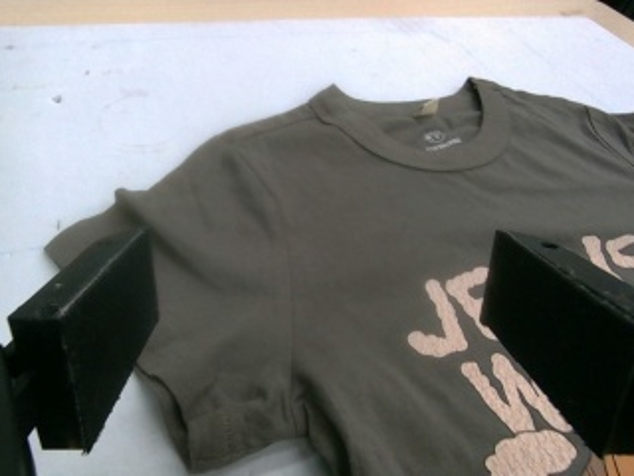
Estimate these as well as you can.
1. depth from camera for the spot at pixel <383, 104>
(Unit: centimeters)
Approximately 30.3 cm
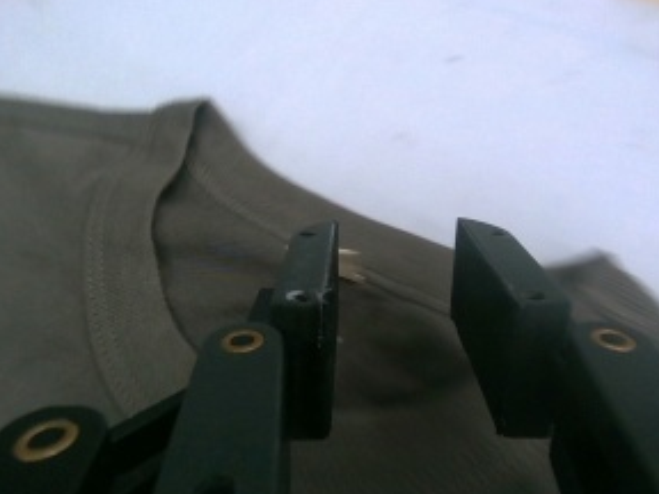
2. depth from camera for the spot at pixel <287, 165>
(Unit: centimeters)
Approximately 15.3 cm
